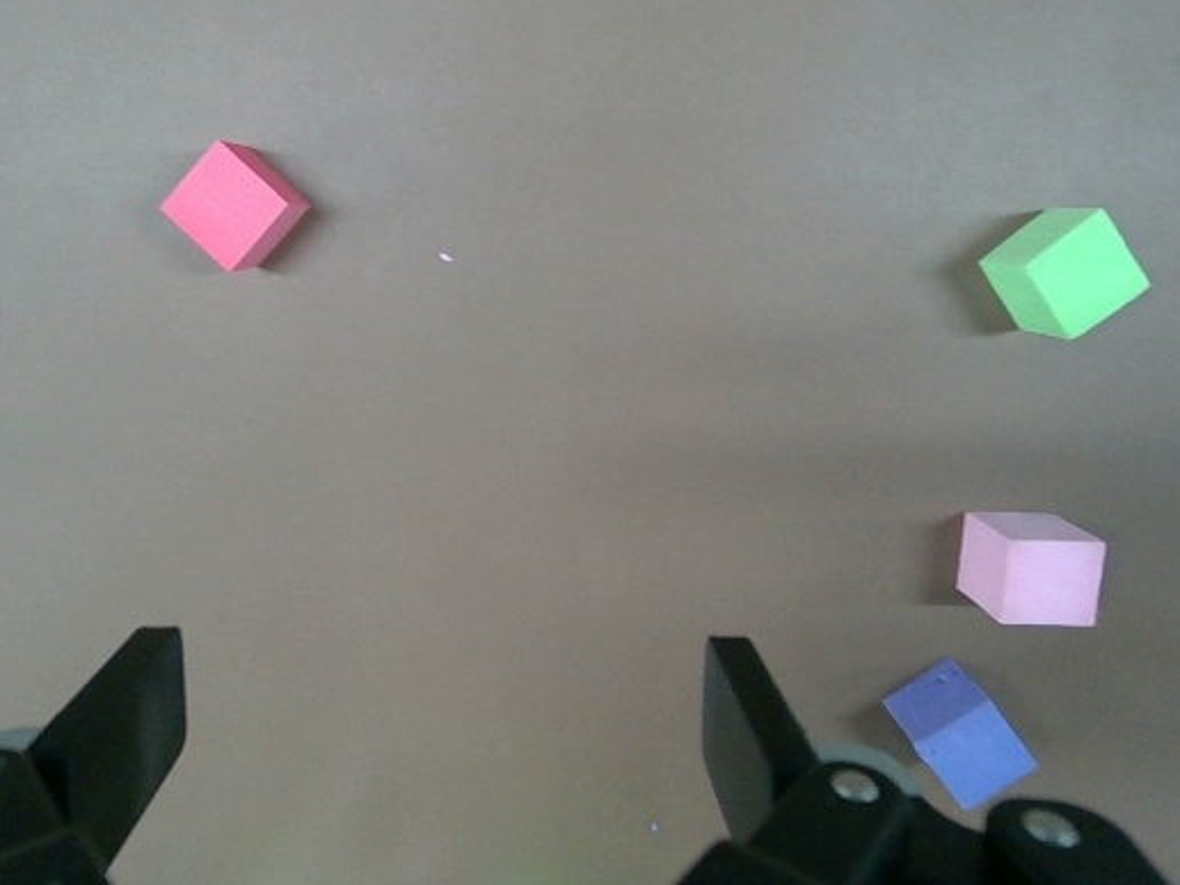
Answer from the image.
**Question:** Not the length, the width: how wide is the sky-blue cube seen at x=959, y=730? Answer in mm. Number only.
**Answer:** 59

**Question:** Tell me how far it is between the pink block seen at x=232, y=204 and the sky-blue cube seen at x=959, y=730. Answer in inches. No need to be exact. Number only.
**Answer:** 24

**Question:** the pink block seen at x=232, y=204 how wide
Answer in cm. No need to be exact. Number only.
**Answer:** 7

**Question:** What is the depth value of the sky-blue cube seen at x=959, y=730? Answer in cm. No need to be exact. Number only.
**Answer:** 60

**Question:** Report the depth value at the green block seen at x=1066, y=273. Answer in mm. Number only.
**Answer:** 557

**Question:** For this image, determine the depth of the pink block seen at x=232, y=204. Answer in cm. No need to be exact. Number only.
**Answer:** 57

